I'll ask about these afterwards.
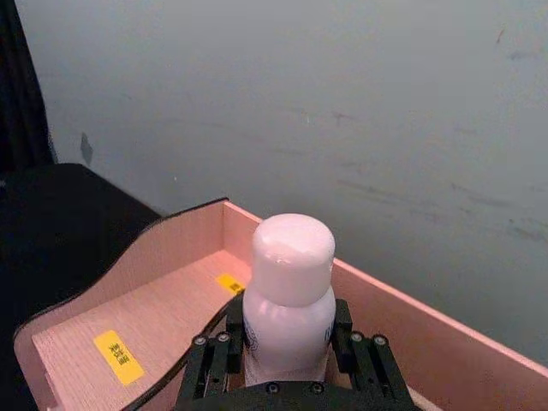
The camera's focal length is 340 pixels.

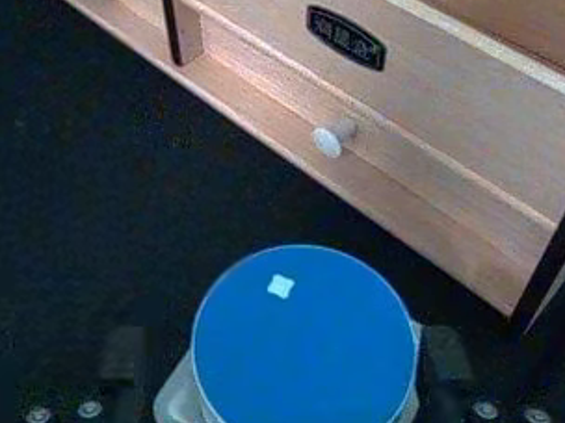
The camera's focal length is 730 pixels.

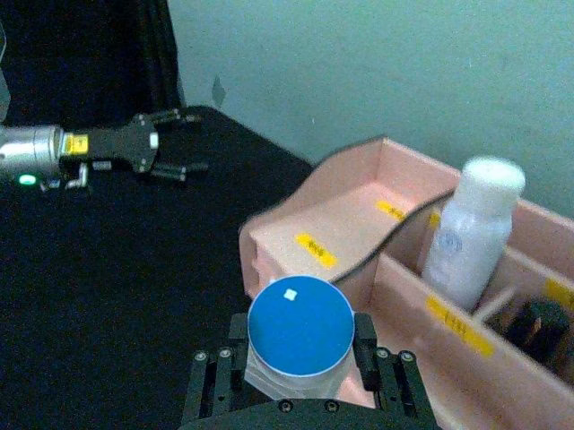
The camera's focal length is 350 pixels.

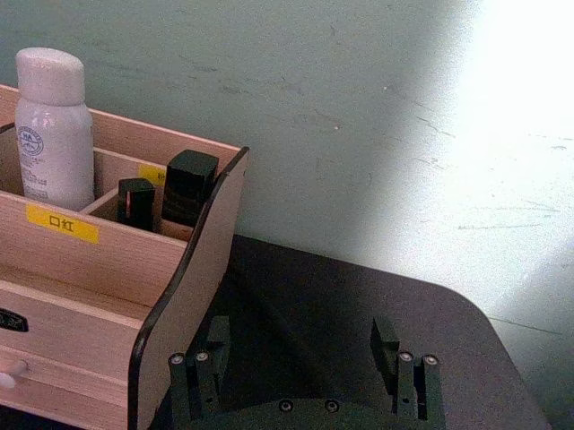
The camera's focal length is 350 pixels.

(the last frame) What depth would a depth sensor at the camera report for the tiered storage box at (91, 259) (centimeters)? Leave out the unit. 23.8
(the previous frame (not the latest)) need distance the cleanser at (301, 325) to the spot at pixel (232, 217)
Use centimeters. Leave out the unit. 36.5
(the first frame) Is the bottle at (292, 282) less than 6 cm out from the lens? No
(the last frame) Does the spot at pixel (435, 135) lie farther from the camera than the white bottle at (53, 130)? Yes
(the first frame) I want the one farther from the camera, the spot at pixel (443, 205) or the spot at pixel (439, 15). spot at pixel (443, 205)
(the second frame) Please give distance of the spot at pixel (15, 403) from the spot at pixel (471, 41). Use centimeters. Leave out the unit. 17.3
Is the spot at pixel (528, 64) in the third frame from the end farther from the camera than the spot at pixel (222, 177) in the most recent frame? No
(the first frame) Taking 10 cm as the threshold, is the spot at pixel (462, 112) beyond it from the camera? Yes
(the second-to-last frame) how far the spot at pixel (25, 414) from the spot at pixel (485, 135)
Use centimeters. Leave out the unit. 50.0
